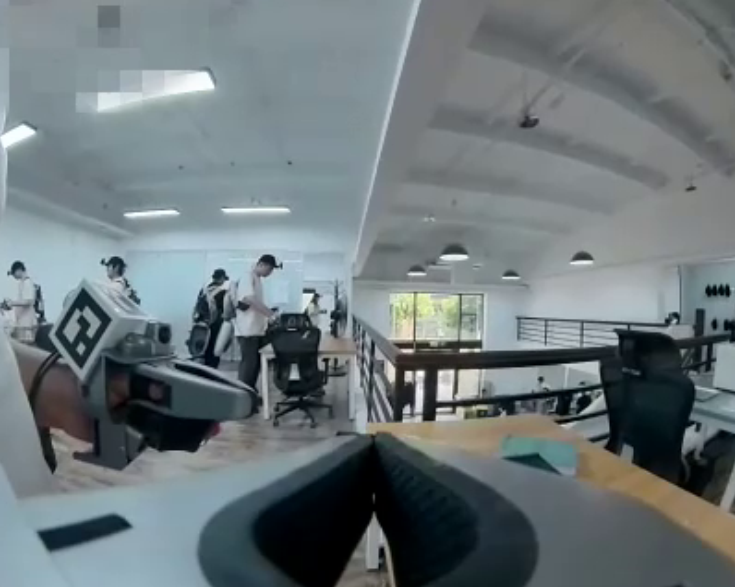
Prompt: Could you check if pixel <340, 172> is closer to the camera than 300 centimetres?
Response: no

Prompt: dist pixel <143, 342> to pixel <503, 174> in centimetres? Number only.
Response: 552

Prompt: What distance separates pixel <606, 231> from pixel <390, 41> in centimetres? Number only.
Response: 620

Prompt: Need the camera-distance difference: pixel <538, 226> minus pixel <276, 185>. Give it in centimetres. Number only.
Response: 104

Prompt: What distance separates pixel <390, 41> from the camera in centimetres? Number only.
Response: 210

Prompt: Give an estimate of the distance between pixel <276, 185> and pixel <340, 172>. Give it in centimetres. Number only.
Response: 128

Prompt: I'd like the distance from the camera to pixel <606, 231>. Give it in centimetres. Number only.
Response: 517

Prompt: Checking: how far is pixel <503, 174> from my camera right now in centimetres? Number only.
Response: 452

